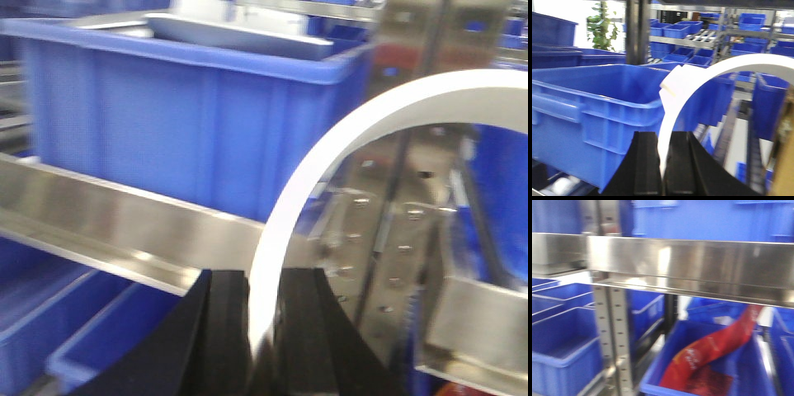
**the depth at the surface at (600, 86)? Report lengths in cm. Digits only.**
63.6

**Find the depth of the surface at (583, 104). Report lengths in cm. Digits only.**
31.1

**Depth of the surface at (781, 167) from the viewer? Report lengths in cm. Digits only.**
33.0

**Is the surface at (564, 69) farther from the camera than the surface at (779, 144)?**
Yes.

